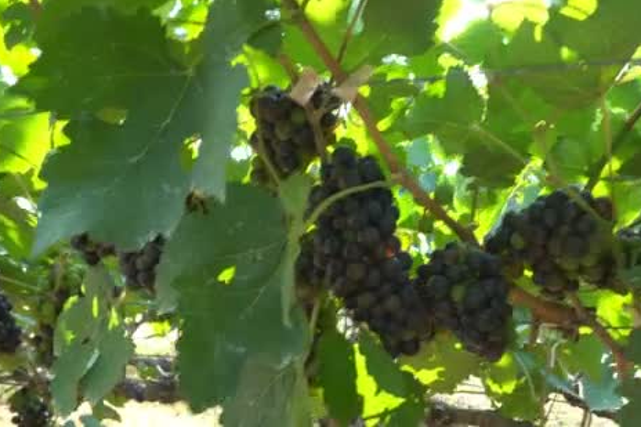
the bunch of dark grapes at pixel <366, 253> longest dimension: 156 mm
estimated width of the bunch of dark grapes at pixel <366, 253>: 73 mm
the green grape leaf at pixel <144, 123> camera range: 948 mm
the bunch of dark grapes at pixel <366, 253> range from camera: 1003 mm
